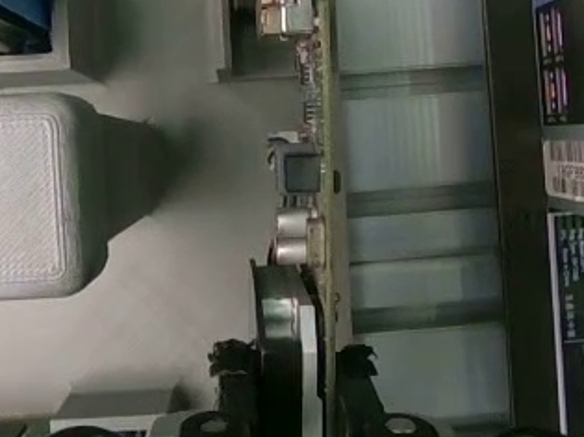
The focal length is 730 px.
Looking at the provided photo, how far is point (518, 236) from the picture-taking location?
23.5 centimetres

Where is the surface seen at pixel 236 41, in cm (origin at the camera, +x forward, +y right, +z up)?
(22.0, -1.7, 5.5)

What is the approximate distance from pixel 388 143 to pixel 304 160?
9.6cm

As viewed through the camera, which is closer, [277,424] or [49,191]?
[49,191]

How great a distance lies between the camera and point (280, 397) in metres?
0.15

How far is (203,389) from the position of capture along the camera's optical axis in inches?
9.70

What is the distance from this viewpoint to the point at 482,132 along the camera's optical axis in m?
0.25

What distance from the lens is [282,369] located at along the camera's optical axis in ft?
0.48

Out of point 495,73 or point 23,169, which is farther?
point 495,73

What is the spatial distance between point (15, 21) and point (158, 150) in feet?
0.24

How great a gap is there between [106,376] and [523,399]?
0.14m

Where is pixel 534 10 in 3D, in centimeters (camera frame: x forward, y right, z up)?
(22.5, 7.5, 6.5)

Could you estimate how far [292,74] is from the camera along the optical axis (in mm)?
233

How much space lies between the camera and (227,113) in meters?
0.24

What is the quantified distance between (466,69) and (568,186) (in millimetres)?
54

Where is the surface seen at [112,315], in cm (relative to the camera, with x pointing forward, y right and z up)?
(24.3, -6.0, -3.2)

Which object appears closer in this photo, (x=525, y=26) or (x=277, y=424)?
(x=277, y=424)

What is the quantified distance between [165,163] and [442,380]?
119 millimetres

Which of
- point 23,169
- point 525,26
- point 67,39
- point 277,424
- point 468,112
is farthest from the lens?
point 468,112

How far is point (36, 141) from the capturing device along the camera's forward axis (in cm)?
9.8

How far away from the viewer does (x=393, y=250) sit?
0.25 m

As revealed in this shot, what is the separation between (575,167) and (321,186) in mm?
94

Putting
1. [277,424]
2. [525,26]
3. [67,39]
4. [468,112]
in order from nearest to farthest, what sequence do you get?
[277,424], [67,39], [525,26], [468,112]
